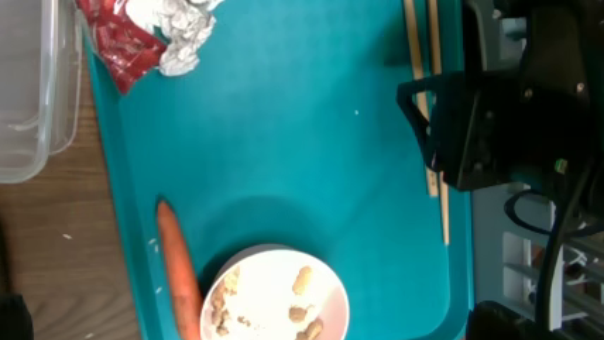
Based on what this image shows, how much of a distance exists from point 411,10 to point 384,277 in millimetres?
237

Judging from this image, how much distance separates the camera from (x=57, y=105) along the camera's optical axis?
10.21 inches

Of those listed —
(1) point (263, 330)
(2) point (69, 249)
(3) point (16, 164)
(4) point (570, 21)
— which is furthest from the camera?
(1) point (263, 330)

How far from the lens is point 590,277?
1.549ft

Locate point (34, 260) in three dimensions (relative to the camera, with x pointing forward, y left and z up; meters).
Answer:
(0.355, 0.219, -0.074)

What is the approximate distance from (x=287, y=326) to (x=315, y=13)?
0.869ft

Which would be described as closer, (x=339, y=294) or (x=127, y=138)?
(x=127, y=138)

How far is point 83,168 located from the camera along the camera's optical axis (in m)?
0.350

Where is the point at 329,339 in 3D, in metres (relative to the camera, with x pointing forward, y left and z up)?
(0.396, -0.022, -0.143)

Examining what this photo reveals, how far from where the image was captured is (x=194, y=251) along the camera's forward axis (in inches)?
15.19

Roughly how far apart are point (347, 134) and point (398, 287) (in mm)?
154

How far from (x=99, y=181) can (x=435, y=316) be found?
13.19 inches

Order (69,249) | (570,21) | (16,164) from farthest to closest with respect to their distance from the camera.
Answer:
(69,249)
(16,164)
(570,21)

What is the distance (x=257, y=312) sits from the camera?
39.1cm

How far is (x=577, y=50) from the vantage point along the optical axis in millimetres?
247

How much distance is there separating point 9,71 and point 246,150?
0.193 m

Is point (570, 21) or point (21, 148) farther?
point (21, 148)

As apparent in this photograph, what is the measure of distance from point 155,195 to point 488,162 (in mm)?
246

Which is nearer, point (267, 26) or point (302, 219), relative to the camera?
point (267, 26)

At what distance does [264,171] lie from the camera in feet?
1.272

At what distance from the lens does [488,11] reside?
37.2 cm

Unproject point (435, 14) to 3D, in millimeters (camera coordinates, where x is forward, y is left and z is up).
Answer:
(396, -111, 131)

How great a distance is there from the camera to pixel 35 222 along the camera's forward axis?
34.9 centimetres
